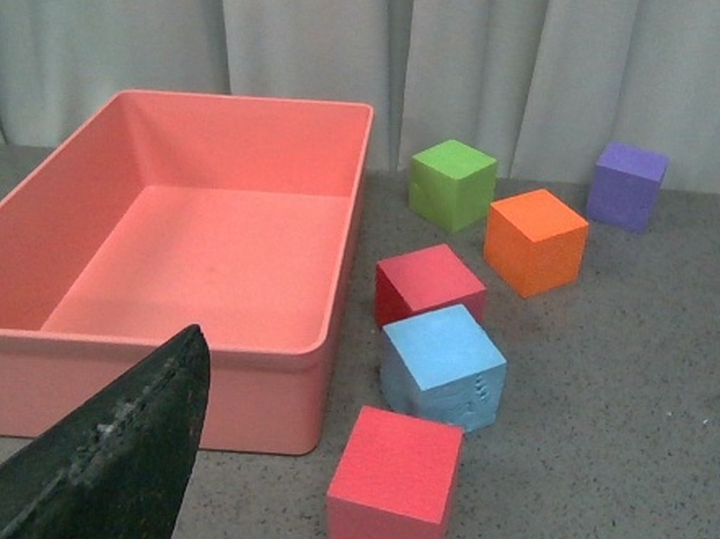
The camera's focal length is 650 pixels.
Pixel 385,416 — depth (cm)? 37.1 centimeters
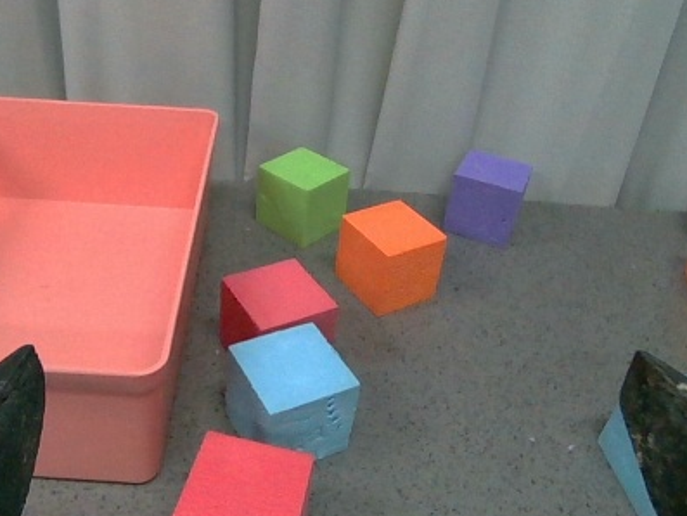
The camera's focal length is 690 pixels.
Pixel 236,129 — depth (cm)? 69.1 centimeters
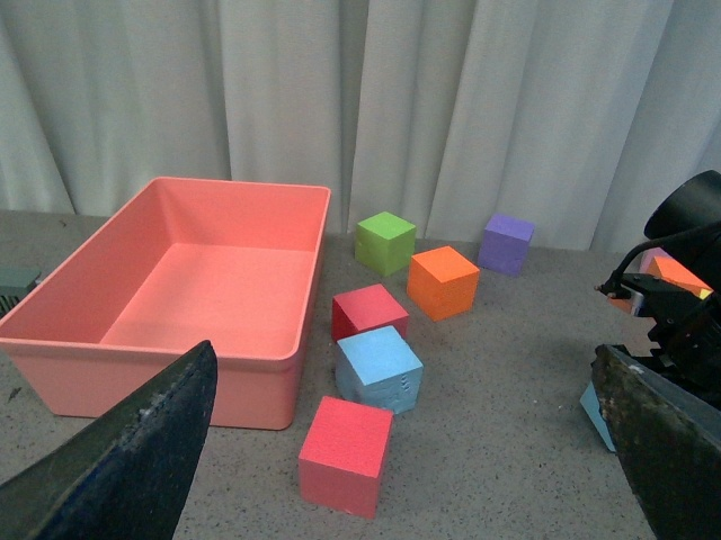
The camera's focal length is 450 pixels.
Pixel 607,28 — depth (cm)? 54.5 centimeters
